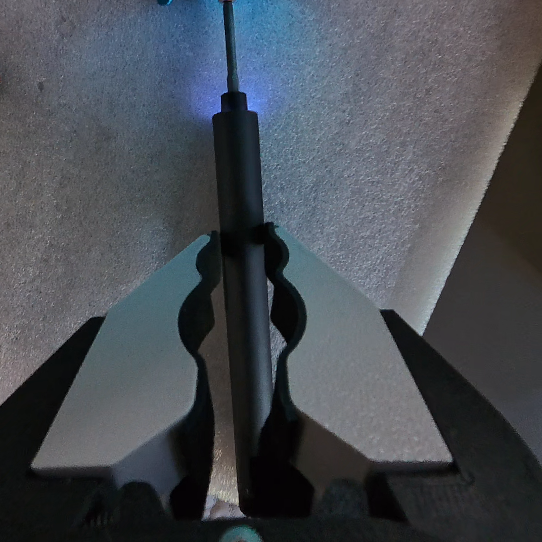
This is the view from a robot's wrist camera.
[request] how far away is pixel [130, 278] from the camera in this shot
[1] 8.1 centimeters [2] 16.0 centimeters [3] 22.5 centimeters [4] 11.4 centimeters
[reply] 2
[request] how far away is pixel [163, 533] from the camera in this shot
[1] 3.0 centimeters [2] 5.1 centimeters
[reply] 2
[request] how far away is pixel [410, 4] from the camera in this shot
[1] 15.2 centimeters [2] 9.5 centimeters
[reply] 1
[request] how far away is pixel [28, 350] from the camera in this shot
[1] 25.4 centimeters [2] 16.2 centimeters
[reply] 2
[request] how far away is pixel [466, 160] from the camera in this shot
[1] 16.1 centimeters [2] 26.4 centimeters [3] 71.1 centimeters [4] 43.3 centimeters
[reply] 1
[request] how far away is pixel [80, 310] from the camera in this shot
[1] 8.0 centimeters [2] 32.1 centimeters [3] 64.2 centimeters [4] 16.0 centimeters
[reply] 4
